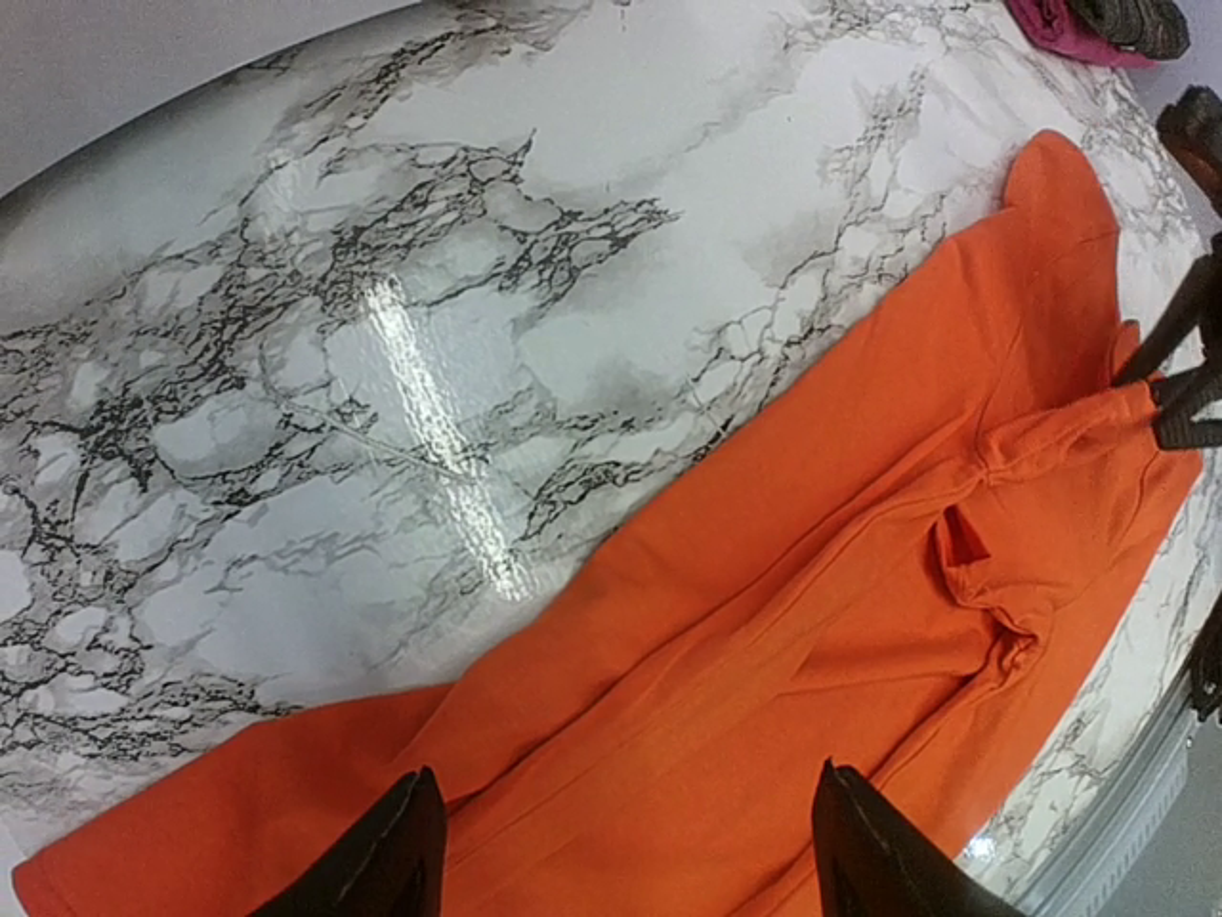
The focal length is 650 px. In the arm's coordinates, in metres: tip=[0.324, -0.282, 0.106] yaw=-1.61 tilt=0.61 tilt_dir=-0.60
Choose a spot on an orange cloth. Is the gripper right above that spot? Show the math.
Orange cloth: at (888, 581)
Spot straight below the gripper: (526, 686)
Error right in the picture ≈ 0.138 m
Error up in the picture ≈ 0.019 m
Picture right, in the arm's axes = (cos(yaw), sin(yaw)) = (cos(-1.61), sin(-1.61)) = (-0.039, -0.999)
Picture up, in the arm's axes = (-sin(yaw), cos(yaw)) = (0.999, -0.039)
Move = error right × picture right + error up × picture up = 0.138 × (-0.039, -0.999) + 0.019 × (0.999, -0.039) = (0.014, -0.139) m
Goal = tip + move = (0.324, -0.282) + (0.014, -0.139) = (0.338, -0.421) m
Length of the move = √(0.014² + (-0.139)²) = 0.140 m
Lined up (within 0.02 m)? 0.140 ≥ 0.02, so no
